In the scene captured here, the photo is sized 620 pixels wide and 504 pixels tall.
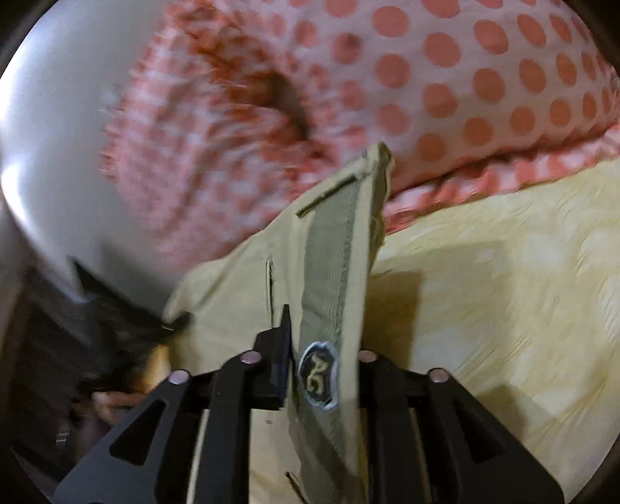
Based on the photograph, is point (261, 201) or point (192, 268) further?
point (192, 268)

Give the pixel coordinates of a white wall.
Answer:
(46,155)

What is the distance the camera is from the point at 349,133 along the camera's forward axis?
0.203 metres

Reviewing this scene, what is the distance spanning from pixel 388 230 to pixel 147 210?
448mm

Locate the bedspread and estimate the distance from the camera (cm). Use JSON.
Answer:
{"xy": [503, 294], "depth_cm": 11.0}

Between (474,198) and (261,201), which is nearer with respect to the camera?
(474,198)

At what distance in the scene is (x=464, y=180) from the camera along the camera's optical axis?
174 mm

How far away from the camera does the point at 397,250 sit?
0.651 ft

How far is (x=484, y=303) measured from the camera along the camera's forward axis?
11.8 centimetres

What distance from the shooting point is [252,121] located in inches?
10.67

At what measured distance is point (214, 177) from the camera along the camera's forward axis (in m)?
0.298

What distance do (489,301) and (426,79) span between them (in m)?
0.160

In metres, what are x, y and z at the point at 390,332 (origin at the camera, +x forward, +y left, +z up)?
(0.158, -0.058, -0.057)

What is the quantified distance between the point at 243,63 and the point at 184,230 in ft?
0.943

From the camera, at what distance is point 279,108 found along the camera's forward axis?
11.68 inches

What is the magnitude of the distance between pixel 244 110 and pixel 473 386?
0.363 m

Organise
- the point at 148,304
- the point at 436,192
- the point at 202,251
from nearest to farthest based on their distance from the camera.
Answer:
the point at 436,192
the point at 202,251
the point at 148,304

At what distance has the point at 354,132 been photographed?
0.197 metres

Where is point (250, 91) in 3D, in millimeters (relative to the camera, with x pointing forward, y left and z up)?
(264, 80, 223)
